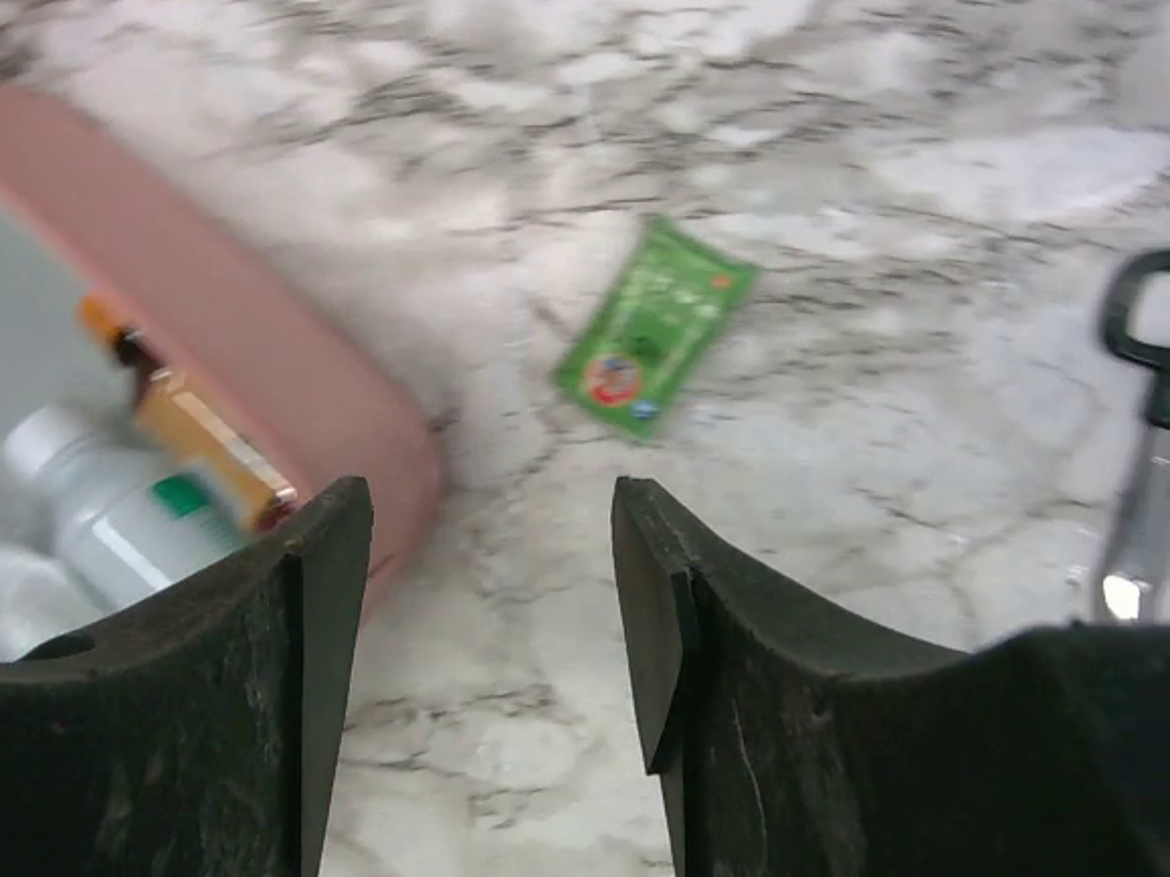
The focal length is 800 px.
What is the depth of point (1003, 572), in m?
0.231
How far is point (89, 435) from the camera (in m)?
0.247
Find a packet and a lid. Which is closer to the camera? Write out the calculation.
Packet: at (677, 289), depth ≈ 22.0 cm
Lid: at (49, 431), depth ≈ 24.5 cm
Compare the depths: 22.0 < 24.5
Closer to the camera: packet
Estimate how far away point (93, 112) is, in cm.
27.6
